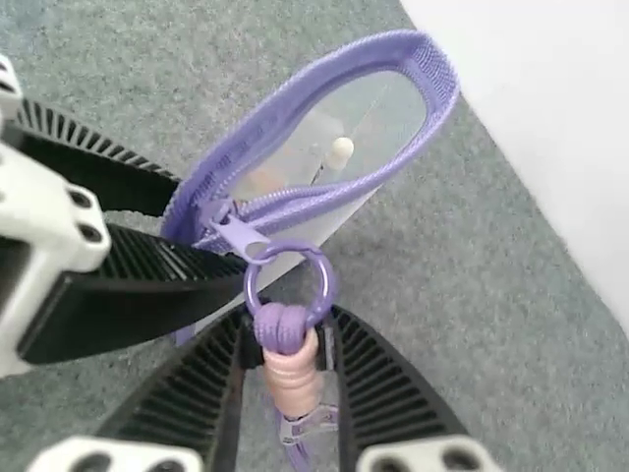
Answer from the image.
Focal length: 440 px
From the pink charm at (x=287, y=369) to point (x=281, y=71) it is 0.34 m.
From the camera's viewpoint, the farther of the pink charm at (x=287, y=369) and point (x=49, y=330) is the pink charm at (x=287, y=369).
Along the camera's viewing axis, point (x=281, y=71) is 0.39 m out.
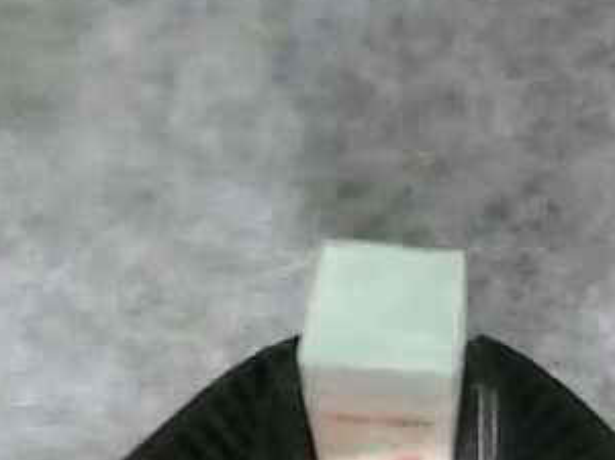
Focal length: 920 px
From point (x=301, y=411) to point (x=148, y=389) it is 0.04 m.
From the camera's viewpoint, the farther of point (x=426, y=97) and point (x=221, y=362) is point (x=221, y=362).
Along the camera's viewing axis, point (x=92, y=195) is 0.12 m out.
